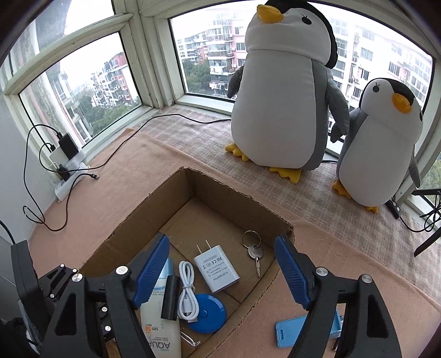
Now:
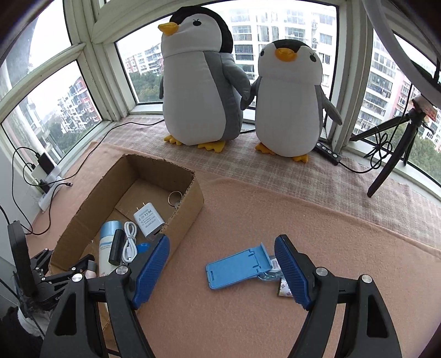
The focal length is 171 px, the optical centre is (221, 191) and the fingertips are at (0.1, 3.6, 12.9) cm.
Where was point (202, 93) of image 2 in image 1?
[297, 111]
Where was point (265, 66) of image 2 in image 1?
[374, 104]
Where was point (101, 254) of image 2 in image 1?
[149, 301]
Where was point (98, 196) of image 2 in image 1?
[141, 217]
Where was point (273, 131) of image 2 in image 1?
[360, 177]
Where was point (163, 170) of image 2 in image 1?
[239, 203]
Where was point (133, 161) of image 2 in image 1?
[194, 178]
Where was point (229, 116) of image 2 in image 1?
[318, 145]
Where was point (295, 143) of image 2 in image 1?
[375, 194]
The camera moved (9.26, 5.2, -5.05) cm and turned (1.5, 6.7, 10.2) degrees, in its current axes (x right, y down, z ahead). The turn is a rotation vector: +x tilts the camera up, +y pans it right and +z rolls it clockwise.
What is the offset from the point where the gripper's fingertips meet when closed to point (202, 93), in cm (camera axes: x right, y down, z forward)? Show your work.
Same point in image 1: (297, 111)
Lens distortion: too large to triangulate
Estimated depth ~ 26.0 cm
Right of the camera ~ -3.2 cm
Down from the camera ~ -17.0 cm
Offset = (right, down, depth) - fingertips = (-3.2, -17.0, 26.0) - (0.1, 3.6, 12.9) = (-3.3, -20.6, 13.1) cm
Between the fingers? no
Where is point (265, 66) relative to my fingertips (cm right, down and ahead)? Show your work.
Same point in image 1: (374, 104)
Lens distortion: too large to triangulate
Estimated depth ~ 20.1 cm
Right of the camera ~ 6.7 cm
Down from the camera ~ -19.0 cm
Offset = (right, down, depth) - fingertips = (6.7, -19.0, 20.1) - (0.1, 3.6, 12.9) = (6.6, -22.6, 7.2) cm
Between the fingers? no
